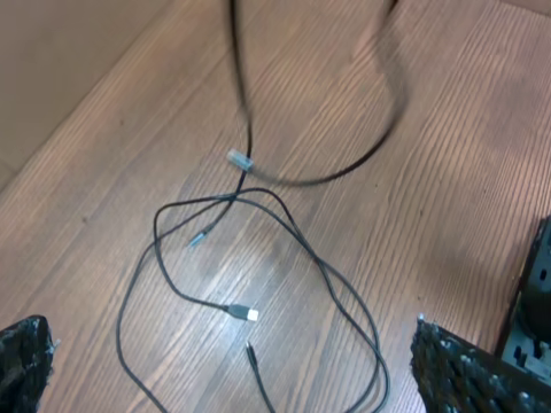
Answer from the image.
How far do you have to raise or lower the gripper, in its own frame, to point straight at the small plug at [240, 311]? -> Down by 11.3 inches.
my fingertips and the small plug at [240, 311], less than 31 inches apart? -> Yes.
